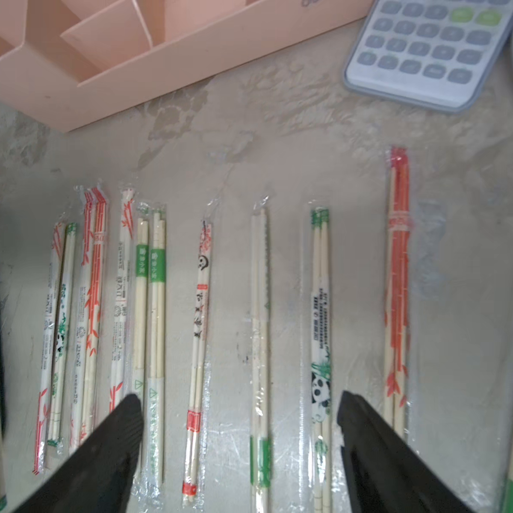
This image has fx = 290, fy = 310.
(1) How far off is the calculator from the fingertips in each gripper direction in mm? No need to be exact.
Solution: Travel 116 mm right, 117 mm up and 155 mm forward.
